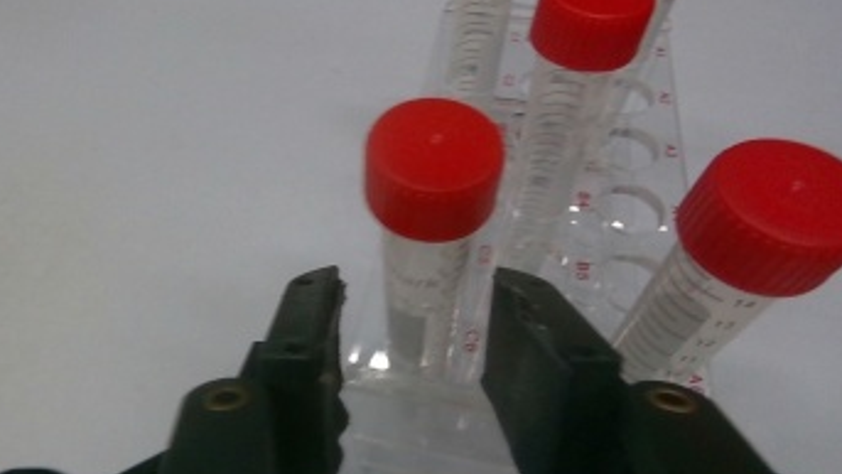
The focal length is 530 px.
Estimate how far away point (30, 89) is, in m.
0.297
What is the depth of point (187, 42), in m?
0.314
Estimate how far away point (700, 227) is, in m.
0.075
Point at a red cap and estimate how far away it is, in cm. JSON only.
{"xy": [781, 205], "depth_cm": 6.9}
